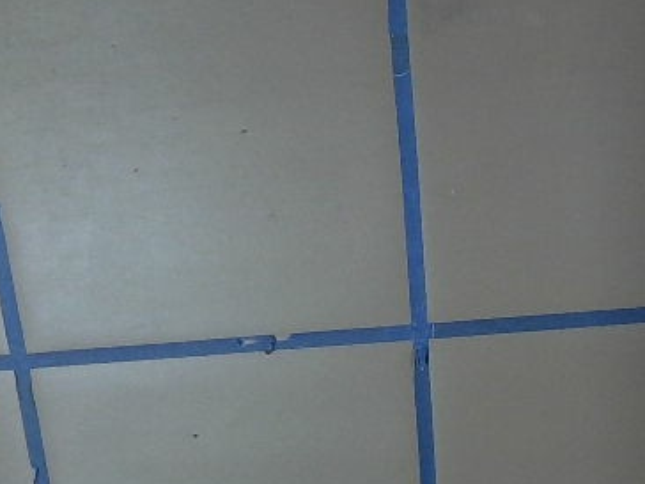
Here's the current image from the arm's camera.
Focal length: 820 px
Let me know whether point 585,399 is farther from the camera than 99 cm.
No.
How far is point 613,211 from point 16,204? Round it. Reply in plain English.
Point 16,204 lies at a distance from point 613,211 of about 35 cm.
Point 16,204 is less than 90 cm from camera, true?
Yes.
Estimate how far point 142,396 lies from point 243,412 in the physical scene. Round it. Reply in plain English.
The real-world distance between point 243,412 and point 142,396 is approximately 6 cm.
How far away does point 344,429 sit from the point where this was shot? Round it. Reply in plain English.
In this image, the depth of point 344,429 is roughly 52 cm.
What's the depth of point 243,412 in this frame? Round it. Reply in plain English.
The camera depth at point 243,412 is 53 cm.
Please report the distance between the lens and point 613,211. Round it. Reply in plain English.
Along the camera's viewing axis, point 613,211 is 48 cm out.
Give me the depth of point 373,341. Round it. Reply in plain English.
In camera coordinates, point 373,341 has a depth of 51 cm.
